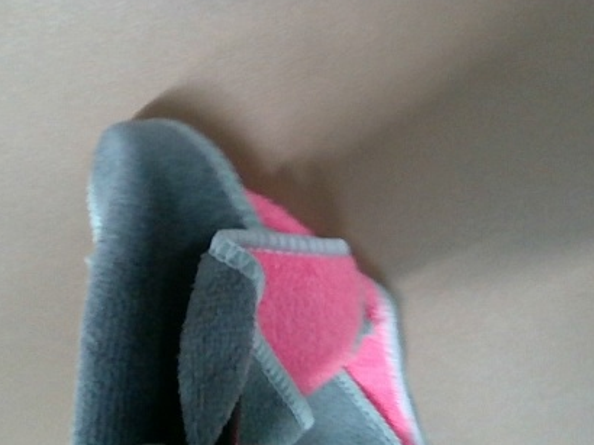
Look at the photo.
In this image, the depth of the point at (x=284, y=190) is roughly 0.189 m.
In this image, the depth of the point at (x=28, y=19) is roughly 0.162 m.
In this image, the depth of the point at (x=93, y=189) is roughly 0.170 m.
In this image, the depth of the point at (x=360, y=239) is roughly 0.199 m.
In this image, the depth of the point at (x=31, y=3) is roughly 0.159 m.
